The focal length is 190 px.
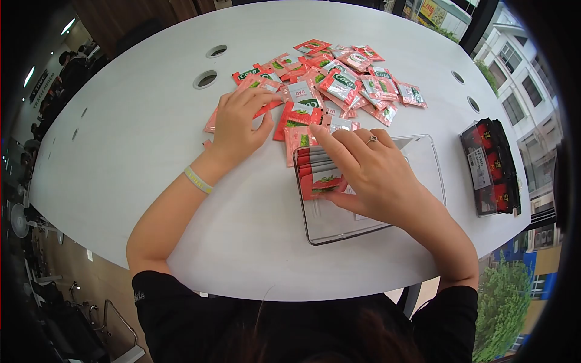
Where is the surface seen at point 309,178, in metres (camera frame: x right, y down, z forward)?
(0.027, -0.009, 0.210)

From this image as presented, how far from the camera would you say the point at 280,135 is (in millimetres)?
298

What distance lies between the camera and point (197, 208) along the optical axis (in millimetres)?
267

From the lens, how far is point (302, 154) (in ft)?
0.68

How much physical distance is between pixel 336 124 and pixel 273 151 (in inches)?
4.55

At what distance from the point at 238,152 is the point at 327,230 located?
168 millimetres

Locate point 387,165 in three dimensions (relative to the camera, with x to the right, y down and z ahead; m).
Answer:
(0.103, -0.021, 0.168)

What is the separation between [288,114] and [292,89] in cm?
5.2

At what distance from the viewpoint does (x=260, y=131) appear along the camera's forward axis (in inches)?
10.19

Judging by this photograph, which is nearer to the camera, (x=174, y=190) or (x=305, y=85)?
(x=174, y=190)

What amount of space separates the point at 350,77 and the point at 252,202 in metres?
0.30

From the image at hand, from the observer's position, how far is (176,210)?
23.5 centimetres

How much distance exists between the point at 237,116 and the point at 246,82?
0.14 meters

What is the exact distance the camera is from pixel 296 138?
28.9 centimetres

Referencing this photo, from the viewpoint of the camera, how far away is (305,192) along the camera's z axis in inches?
9.46

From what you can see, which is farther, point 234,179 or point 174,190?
point 234,179

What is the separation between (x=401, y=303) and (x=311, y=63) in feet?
2.26

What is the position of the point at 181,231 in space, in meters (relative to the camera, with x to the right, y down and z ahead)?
(-0.162, 0.070, 0.250)

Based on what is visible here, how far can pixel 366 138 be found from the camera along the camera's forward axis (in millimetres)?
188

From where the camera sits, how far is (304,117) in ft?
0.97
